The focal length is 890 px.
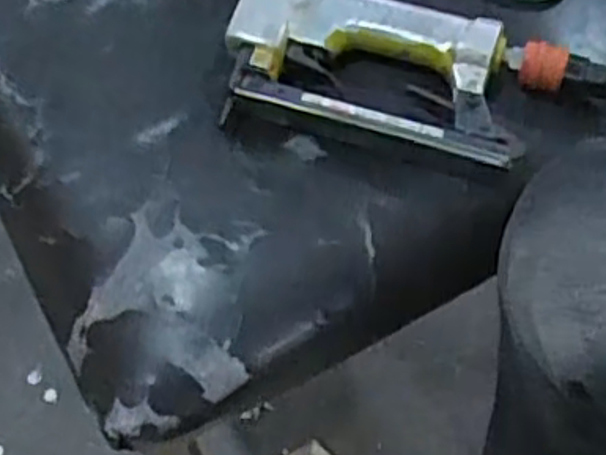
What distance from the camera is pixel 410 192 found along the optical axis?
538mm

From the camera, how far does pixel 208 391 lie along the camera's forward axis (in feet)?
1.667

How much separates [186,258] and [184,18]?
0.575 feet

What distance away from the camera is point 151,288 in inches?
20.42

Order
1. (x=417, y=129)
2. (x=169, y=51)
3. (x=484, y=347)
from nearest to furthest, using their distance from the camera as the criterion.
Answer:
1. (x=417, y=129)
2. (x=169, y=51)
3. (x=484, y=347)

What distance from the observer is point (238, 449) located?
921mm

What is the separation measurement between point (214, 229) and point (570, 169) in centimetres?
20.7

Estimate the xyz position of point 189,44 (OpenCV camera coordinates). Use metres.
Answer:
(-0.074, -0.120, 0.583)

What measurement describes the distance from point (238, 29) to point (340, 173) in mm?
110

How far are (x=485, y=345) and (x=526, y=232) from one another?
0.512 m

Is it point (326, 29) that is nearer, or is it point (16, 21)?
point (326, 29)

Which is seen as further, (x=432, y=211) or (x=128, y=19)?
(x=128, y=19)

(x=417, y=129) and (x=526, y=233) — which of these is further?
(x=417, y=129)

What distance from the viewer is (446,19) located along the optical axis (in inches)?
21.53

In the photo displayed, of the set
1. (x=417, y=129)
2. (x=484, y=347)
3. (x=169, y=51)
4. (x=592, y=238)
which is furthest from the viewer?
(x=484, y=347)

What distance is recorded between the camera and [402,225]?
21.48 inches

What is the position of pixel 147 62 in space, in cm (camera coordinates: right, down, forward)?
(-10.2, -10.9, 58.7)

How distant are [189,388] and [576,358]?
0.212 metres

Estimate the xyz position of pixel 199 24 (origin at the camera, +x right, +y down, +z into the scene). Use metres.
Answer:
(-0.068, -0.135, 0.589)

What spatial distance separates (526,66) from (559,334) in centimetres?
18.0

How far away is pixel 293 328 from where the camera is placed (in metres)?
0.519

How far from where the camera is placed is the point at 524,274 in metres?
0.460

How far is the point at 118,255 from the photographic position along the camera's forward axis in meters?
0.532
